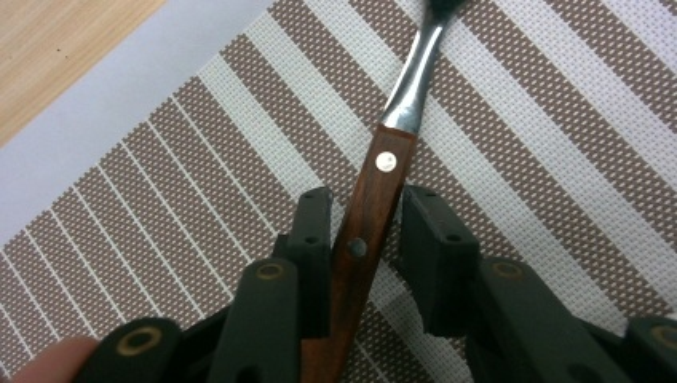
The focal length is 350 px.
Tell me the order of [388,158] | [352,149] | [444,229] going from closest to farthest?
[444,229]
[388,158]
[352,149]

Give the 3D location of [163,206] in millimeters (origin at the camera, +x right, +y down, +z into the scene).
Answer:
(-65, 6, 129)

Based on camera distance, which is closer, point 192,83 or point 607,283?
point 607,283

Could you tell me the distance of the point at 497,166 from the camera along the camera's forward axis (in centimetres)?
11.1

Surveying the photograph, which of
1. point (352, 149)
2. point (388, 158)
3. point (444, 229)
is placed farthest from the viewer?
point (352, 149)

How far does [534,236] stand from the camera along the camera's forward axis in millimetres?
108

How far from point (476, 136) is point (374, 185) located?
0.042 metres

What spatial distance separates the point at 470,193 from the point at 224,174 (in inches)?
3.37

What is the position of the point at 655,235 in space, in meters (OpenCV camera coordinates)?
(0.095, 0.013, 0.104)

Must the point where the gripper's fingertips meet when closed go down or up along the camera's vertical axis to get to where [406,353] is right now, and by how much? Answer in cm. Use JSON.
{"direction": "down", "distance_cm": 4.5}

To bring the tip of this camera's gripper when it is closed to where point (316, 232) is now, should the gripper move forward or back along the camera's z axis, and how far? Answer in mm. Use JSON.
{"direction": "back", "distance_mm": 39}

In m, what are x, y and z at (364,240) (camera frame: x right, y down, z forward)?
(0.007, 0.013, 0.095)

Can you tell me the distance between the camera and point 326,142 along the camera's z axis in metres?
0.121

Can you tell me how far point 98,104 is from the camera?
13.9 cm

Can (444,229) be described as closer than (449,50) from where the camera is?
Yes

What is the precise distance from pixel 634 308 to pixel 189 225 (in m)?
0.147

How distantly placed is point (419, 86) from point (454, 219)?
5.3cm

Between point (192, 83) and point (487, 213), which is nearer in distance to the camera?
point (487, 213)

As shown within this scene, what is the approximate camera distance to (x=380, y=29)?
0.121m

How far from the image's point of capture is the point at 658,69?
0.106 meters

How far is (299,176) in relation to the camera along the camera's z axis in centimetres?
12.2

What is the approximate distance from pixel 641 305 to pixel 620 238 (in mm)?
20

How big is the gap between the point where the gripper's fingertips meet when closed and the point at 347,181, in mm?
14

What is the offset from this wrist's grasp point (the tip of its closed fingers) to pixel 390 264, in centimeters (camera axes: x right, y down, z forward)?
(0.7, 1.6, 0.1)

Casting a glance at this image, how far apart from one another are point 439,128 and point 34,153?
16.1 cm

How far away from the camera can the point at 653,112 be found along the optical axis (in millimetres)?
106

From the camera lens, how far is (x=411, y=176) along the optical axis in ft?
0.362
